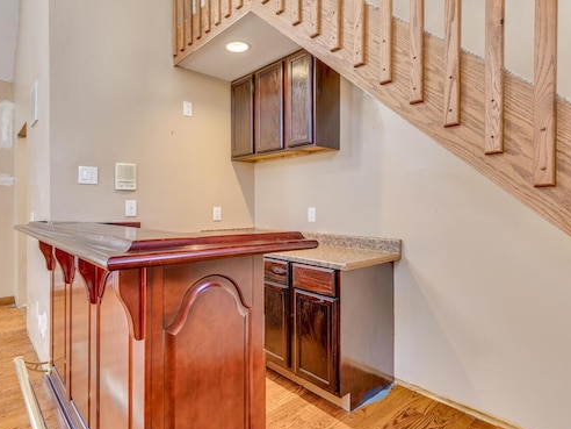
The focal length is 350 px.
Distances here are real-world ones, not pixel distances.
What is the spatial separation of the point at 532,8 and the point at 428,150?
80cm

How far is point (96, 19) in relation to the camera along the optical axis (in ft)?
7.24

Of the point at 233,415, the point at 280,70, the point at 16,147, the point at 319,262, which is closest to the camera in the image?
the point at 233,415

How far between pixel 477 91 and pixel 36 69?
275 centimetres

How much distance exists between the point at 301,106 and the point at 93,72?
142 cm

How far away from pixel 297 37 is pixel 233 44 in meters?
0.82

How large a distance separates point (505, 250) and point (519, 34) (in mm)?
1094

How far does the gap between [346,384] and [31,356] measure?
7.78ft

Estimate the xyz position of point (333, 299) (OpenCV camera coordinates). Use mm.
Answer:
(269, 484, 2014)

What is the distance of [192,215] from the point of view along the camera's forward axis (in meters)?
2.76

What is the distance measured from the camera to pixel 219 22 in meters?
2.13

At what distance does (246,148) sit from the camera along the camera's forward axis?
291cm

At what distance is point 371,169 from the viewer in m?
2.44

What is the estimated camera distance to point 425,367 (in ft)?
7.35

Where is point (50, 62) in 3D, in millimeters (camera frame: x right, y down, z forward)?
(-1448, -936, 2022)

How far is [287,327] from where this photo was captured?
227 cm

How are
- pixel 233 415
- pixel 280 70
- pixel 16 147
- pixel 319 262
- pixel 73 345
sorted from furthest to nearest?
1. pixel 16 147
2. pixel 280 70
3. pixel 319 262
4. pixel 73 345
5. pixel 233 415

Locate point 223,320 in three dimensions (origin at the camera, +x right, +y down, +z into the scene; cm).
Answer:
(-17, 28, 92)

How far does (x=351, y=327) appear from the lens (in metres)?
2.06

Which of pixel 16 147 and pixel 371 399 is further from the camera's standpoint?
pixel 16 147

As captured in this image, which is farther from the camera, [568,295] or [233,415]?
[568,295]

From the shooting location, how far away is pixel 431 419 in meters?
2.01

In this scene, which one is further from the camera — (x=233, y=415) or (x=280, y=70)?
(x=280, y=70)
